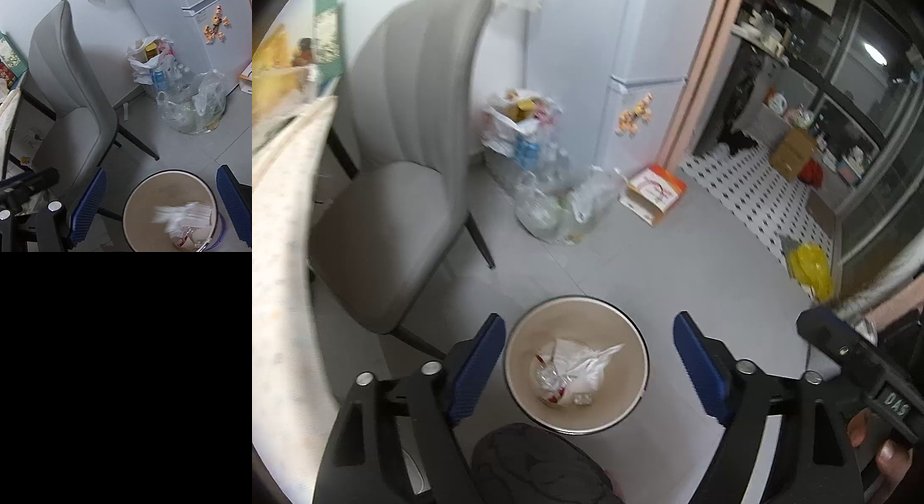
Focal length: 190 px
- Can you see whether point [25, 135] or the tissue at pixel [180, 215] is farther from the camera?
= point [25, 135]
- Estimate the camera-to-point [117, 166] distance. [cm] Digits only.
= 113.9
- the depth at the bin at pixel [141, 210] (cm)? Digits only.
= 50.4
